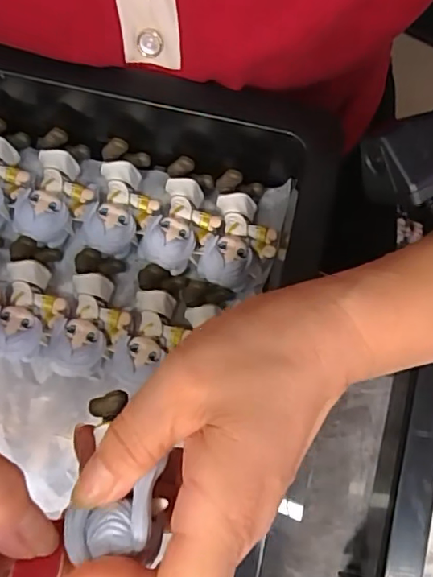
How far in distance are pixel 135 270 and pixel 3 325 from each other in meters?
0.07

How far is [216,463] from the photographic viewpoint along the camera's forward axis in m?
0.16

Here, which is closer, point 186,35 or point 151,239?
point 186,35

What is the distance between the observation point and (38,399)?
0.29 metres

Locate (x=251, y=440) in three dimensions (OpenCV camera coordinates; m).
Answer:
(0.010, 0.045, 0.161)

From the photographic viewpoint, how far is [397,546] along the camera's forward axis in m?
0.22

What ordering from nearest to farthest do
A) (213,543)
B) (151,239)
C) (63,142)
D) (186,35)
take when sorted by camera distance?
(213,543), (186,35), (151,239), (63,142)

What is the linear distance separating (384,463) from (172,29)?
9.85 inches

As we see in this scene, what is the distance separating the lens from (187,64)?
252mm

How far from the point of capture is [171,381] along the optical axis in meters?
0.17

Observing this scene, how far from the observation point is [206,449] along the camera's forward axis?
16.0 centimetres

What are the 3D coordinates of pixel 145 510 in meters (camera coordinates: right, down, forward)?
(-0.022, 0.070, 0.174)

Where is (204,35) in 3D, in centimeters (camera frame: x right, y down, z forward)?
(-0.5, -11.3, 23.8)

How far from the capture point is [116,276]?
0.991 ft

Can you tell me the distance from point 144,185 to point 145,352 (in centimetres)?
10.0

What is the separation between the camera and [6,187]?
11.75 inches

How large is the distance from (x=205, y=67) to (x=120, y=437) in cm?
16.9

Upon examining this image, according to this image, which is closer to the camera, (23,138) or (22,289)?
(22,289)

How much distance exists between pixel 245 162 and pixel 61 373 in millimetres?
156

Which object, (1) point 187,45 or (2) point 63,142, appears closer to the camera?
(1) point 187,45

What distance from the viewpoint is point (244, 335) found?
17.3cm

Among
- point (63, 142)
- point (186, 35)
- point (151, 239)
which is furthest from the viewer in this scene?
point (63, 142)

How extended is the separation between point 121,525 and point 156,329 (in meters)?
0.11
